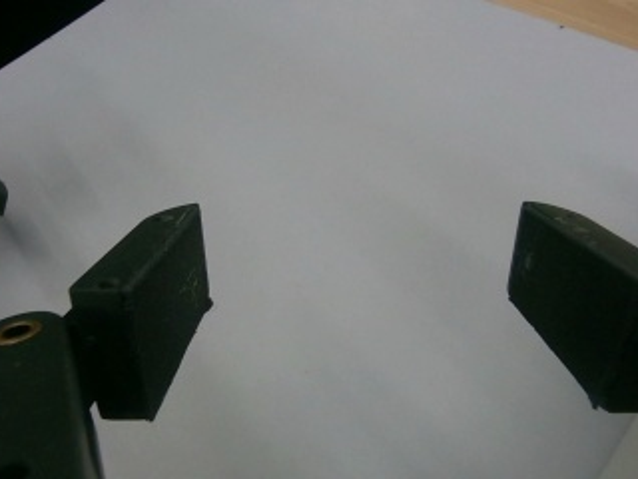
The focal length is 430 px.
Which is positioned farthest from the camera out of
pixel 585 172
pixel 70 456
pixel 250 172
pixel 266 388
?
pixel 250 172

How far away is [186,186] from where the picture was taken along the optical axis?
30.7 centimetres

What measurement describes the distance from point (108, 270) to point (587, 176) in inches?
10.23

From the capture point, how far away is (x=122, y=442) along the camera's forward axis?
8.90 inches

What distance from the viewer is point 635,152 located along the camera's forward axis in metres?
0.247

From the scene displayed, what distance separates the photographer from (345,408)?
0.211m

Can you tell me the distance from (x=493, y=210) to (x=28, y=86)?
0.430m

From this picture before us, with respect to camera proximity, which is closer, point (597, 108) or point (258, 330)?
point (258, 330)

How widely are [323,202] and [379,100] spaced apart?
93 millimetres

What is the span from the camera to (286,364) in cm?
22.8

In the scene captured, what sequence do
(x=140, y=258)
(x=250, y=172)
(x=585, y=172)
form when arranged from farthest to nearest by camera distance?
(x=250, y=172) → (x=585, y=172) → (x=140, y=258)

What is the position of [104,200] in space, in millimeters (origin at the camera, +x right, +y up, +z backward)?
(-155, 28, -316)

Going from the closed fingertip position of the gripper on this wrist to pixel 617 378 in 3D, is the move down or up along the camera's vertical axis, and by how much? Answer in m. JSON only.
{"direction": "down", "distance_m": 0.018}

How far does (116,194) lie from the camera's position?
0.317 m

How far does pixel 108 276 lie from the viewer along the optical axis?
0.238 ft

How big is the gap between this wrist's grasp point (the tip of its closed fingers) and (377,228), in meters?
0.148

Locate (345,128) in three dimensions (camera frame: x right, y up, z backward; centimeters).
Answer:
(1.9, 7.8, -30.4)

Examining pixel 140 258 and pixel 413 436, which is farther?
pixel 413 436

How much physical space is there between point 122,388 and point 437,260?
0.193 m

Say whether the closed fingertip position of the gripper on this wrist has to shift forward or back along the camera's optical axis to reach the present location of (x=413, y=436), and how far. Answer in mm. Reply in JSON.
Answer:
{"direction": "forward", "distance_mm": 86}

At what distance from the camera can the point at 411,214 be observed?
0.258 m

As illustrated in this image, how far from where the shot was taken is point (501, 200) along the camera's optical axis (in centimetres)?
25.0

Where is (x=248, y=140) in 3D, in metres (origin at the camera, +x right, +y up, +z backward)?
(-0.051, 0.072, -0.317)

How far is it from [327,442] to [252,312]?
0.081 meters

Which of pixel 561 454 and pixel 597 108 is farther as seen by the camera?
pixel 597 108

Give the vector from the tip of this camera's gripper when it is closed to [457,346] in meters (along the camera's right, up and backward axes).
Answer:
(0.058, -0.047, -0.102)

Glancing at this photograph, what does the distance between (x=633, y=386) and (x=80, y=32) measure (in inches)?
20.88
